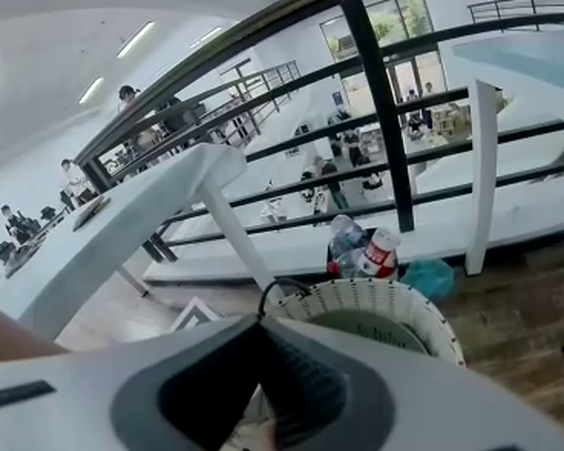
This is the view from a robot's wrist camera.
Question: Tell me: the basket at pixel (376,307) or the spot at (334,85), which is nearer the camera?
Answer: the basket at pixel (376,307)

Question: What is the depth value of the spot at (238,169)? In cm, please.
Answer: about 67.7 centimetres

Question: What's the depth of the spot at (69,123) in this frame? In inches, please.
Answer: about 181.8 inches

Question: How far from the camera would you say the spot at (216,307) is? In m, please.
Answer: about 1.133 metres

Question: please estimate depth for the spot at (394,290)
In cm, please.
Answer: about 44.9 centimetres

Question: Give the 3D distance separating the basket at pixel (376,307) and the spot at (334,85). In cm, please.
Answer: about 780.8 centimetres

